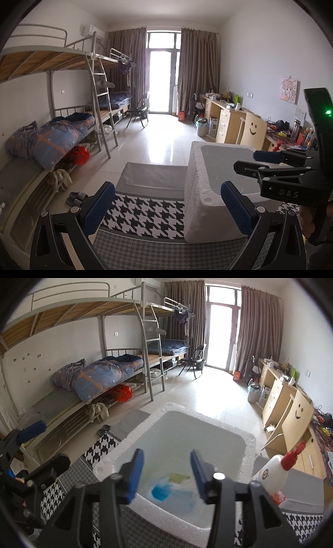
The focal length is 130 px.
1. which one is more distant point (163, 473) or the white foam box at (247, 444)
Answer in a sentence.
Of point (163, 473) and the white foam box at (247, 444), the one sitting further away is point (163, 473).
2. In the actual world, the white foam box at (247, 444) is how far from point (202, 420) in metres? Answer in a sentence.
As the crow flies, the white foam box at (247, 444) to point (202, 420) is 0.08 metres.
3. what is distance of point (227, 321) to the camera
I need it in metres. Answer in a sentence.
In camera coordinates, point (227, 321) has a depth of 2.36 metres.
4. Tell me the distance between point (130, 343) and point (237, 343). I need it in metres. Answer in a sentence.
The direct distance between point (130, 343) and point (237, 343) works out to 2.69 metres.
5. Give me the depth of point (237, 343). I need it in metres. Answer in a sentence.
Along the camera's viewing axis, point (237, 343) is 2.50 metres out.
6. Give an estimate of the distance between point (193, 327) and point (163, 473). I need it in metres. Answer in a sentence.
The distance separating point (193, 327) and point (163, 473) is roughly 3.56 metres.
